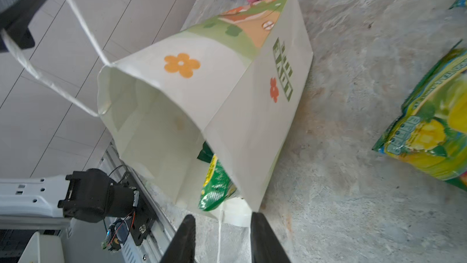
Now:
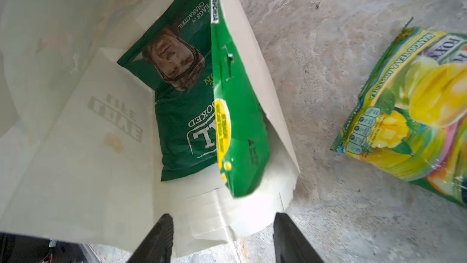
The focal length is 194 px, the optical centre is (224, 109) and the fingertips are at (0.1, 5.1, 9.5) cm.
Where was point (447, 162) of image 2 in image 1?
out of view
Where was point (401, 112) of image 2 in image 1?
[440, 121]
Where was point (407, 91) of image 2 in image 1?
[448, 103]
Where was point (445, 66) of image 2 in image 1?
out of view
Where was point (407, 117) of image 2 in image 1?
[445, 125]
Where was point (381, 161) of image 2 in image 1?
[418, 162]
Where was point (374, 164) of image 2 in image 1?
[413, 165]
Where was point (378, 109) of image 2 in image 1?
[418, 117]
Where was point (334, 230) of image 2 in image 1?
[372, 217]
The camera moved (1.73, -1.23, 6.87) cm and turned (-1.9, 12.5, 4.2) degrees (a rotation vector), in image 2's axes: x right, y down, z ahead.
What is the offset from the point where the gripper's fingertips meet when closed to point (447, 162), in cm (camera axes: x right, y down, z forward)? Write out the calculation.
Match in image 1: out of view, so can't triangulate
Depth ≈ 14.0 cm
Right of the camera ≈ 16.1 cm
Down from the camera ≈ 3.5 cm
From the fingertips = (right, down, depth) - fingertips = (16.1, 3.5, 14.0) - (0.1, 5.1, 9.5) = (16.0, -1.6, 4.5) cm
Would the fingertips close on that exact spot? no
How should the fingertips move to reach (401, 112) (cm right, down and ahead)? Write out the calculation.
Match in image 1: (440, 121)
Lens distortion: small
Without the rotation = (440, 121) rotated by (1.9, -12.5, -4.2) degrees = (363, 101)
Parallax in x = 363 - 401 = -38 px
Pixels from centre = 363 - 224 = 139 px
Depth = (focal length × move right - pixels from centre × move ahead) / parallax = (194 × 1.73 - 139 × 6.87) / (-38) = (335.62 - 954.93) / (-38) = -619.31 / (-38) = 16.3 cm
Right of the camera = (x - centre x) × depth / focal length = (401 - 224) × 16.3 / 194 = 14.9 cm
Down from the camera = (y - centre y) × depth / focal length = (112 - 109) × 16.3 / 194 = 0.3 cm
From the fingertips = (right, down, depth) - fingertips = (14.9, 0.3, 16.3) - (0.1, 5.1, 9.5) = (14.8, -4.8, 6.8) cm
Would the fingertips close on that exact spot? no
